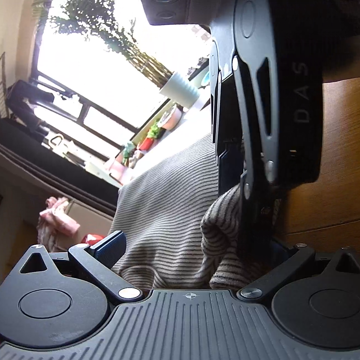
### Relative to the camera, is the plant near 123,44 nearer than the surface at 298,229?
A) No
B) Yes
A)

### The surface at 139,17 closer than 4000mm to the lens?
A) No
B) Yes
B)

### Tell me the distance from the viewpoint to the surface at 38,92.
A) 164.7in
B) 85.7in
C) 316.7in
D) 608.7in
B)

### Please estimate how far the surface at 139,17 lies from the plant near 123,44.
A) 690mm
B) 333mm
B)

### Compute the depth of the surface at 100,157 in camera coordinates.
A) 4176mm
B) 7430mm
A)

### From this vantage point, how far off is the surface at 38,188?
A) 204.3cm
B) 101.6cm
B)

